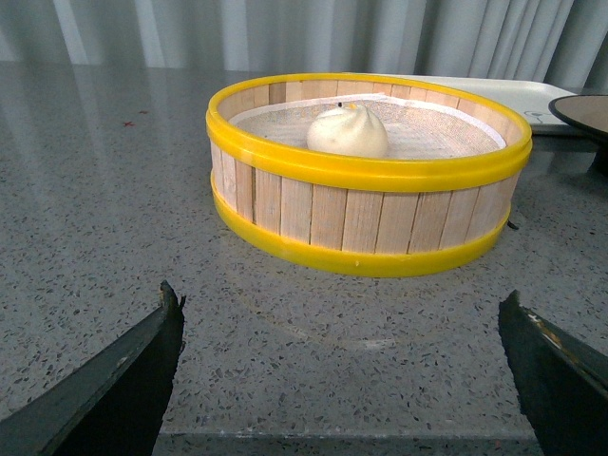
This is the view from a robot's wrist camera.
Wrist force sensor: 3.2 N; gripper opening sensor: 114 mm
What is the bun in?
The bun is in a round wooden steamer basket with yellow rims.
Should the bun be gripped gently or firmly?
Gently
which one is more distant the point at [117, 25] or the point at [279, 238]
the point at [117, 25]
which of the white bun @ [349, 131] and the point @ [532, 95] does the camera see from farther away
the point @ [532, 95]
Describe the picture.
A round, yellow-rimmed wooden basket holding a pale bun sits on a speckled grey surface, with two dark gripper fingers in the foreground and a white object behind.
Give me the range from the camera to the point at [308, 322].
17.8 centimeters
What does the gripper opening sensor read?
The gripper opening sensor reads 114 mm.
